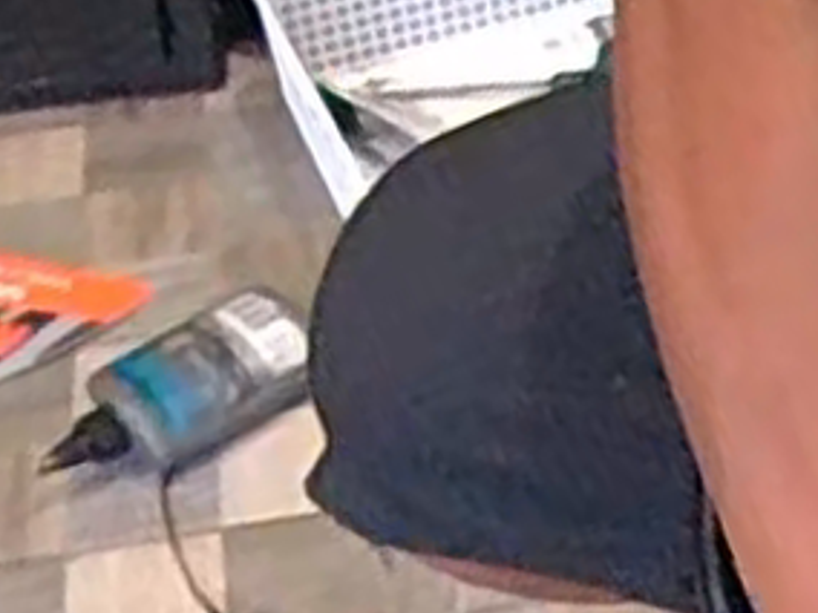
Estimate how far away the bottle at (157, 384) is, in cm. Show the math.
Edges: (42, 472), (305, 327)
Real size ≈ 13.6 cm
Size in pixels = sqrt((305 - 42)^2 + (472 - 327)^2) = 300 px
Focal length ≈ 1950 px
Distance = focal length * real size / size in pixels = 1950 * 13.6 / 300 = 88.4 cm
